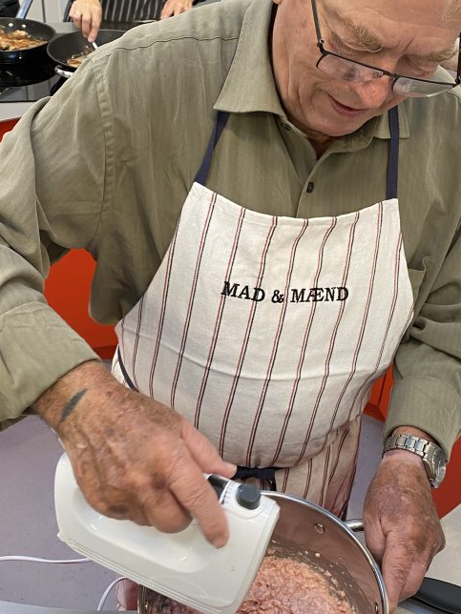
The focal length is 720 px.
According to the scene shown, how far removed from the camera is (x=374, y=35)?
2.57ft

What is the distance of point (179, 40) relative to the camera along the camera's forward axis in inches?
38.5

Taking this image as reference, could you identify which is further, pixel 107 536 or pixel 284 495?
pixel 284 495

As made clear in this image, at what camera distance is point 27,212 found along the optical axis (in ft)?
2.90

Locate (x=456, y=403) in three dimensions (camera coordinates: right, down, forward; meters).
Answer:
(0.35, 0.15, 1.10)

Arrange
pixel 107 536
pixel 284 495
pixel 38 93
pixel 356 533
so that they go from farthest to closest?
1. pixel 38 93
2. pixel 356 533
3. pixel 284 495
4. pixel 107 536

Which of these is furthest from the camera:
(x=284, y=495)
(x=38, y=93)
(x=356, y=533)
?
(x=38, y=93)

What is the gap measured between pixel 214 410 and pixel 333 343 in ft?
0.72

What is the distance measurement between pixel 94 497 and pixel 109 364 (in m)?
1.98

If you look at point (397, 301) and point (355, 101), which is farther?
point (397, 301)

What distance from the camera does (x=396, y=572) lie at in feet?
2.82

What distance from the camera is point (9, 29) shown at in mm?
2469

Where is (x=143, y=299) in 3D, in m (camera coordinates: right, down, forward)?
(-0.13, -0.01, 1.11)

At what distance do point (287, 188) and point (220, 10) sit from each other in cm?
27

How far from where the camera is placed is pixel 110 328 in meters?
2.66

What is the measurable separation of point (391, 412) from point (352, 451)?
300 mm

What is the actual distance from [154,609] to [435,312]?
0.66 metres

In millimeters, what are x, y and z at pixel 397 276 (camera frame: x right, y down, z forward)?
(259, -48, 1104)

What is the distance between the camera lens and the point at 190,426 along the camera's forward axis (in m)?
0.68

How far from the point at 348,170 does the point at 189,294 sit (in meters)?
0.29

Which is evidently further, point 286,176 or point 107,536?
point 286,176

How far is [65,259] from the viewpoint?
2354 millimetres

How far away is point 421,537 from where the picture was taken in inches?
35.5
